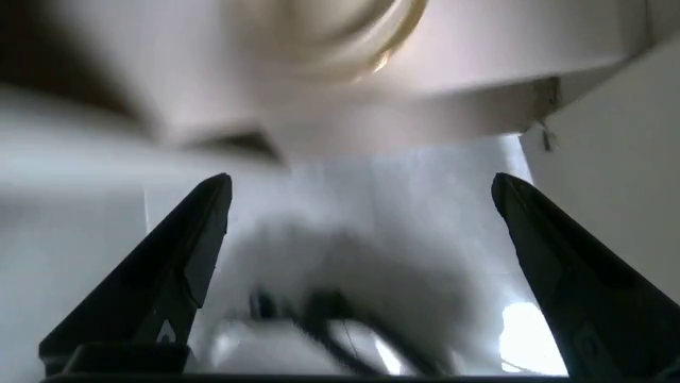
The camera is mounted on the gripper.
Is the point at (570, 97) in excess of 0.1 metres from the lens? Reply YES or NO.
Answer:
YES
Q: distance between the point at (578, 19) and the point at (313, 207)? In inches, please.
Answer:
21.7 inches
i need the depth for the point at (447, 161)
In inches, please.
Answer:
24.6 inches
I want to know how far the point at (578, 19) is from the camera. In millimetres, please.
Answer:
243 millimetres
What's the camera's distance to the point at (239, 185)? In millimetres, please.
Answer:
770 millimetres
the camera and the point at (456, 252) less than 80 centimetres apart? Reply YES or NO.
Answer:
YES
